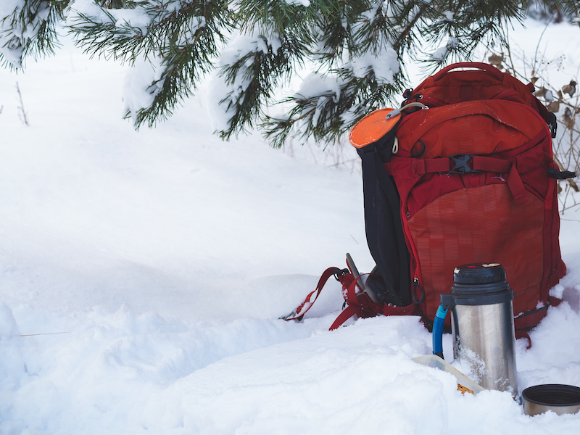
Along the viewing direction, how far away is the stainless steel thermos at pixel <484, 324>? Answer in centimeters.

That's 106.7 cm.

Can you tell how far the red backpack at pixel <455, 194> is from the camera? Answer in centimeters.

130.4 cm, roughly.

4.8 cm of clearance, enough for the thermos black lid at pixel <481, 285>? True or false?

False.

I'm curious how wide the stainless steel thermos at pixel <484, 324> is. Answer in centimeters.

Around 11.1 cm across.

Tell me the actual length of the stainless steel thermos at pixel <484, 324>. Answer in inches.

It measures roughly 9.1 in.

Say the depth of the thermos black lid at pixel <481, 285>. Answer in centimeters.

Close to 104.9 cm.

